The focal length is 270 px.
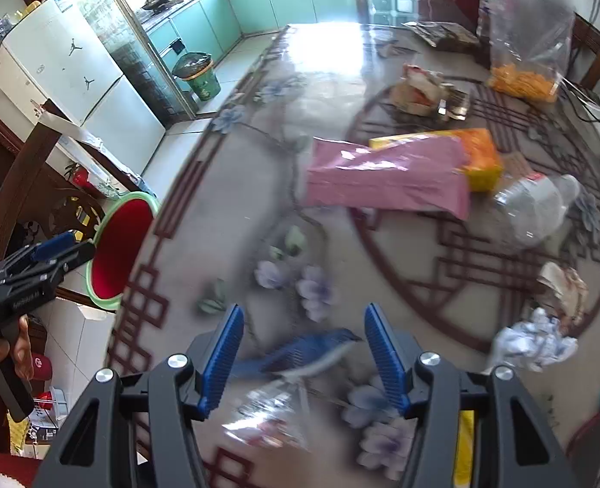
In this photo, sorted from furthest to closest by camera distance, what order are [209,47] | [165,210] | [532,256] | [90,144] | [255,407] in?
[209,47]
[90,144]
[165,210]
[532,256]
[255,407]

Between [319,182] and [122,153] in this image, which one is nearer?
[319,182]

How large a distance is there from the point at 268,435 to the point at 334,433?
0.226 ft

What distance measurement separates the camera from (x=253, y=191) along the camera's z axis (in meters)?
0.310

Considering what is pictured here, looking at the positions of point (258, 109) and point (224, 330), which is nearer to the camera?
point (224, 330)

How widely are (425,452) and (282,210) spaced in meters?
0.268

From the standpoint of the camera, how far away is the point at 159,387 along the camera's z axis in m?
0.062

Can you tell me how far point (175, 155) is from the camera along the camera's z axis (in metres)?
1.540

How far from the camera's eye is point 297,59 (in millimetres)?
420

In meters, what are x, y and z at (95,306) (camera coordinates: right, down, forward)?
(-0.537, 0.163, 0.527)

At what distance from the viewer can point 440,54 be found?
36.1 cm

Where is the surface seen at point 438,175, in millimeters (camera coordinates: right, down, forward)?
(121, -60, 203)

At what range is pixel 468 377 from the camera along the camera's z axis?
6.7 centimetres

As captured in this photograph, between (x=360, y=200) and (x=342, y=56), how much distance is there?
342 millimetres

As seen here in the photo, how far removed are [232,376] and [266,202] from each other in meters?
0.193

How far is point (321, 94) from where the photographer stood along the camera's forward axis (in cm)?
35.9

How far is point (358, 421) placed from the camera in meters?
0.192

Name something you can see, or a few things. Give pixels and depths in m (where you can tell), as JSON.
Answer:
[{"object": "crushed clear bottle", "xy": [535, 208]}, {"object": "clear crinkled wrapper", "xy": [272, 411]}, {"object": "brownish wrapper", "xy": [565, 290]}, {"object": "patterned table", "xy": [264, 187], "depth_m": 0.308}, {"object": "crumpled white paper wad", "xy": [530, 344]}, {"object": "pink bag", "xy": [389, 178], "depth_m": 0.222}]
